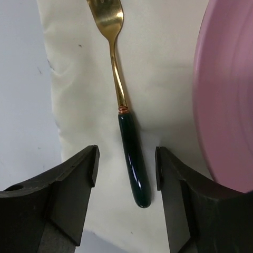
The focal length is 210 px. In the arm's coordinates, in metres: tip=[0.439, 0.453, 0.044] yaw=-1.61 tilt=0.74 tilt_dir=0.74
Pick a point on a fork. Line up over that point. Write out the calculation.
Fork: at (131, 150)
Spot straight below the gripper: (131, 148)
Offset right in the picture ≈ -0.001 m
Offset up in the picture ≈ -0.002 m
Picture right, in the arm's axes = (cos(yaw), sin(yaw)) = (cos(-1.61), sin(-1.61)) = (-0.039, -0.999)
Picture up, in the arm's axes = (-sin(yaw), cos(yaw)) = (0.999, -0.039)
Move = offset right * picture right + offset up * picture up = -0.001 * (-0.039, -0.999) + (-0.002) * (0.999, -0.039) = (-0.002, 0.001) m
Target = tip + move = (0.439, 0.453) + (-0.002, 0.001) = (0.437, 0.454) m
Distance to move = sqrt((-0.002)^2 + 0.001^2) = 0.002 m
Already lined up (within 0.02 m)? 0.002 < 0.02, so yes
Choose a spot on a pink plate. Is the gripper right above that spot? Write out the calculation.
Pink plate: at (248, 89)
Spot straight below the gripper: (131, 148)
Offset right in the picture ≈ 0.069 m
Offset up in the picture ≈ 0.051 m
Picture right, in the arm's axes = (cos(yaw), sin(yaw)) = (cos(-1.61), sin(-1.61)) = (-0.039, -0.999)
Picture up, in the arm's axes = (-sin(yaw), cos(yaw)) = (0.999, -0.039)
Move = offset right * picture right + offset up * picture up = 0.069 * (-0.039, -0.999) + 0.051 * (0.999, -0.039) = (0.048, -0.071) m
Target = tip + move = (0.439, 0.453) + (0.048, -0.071) = (0.487, 0.382) m
Distance to move = sqrt(0.048^2 + (-0.071)^2) = 0.086 m
Lined up (within 0.02 m)? 0.086 >= 0.02, so no
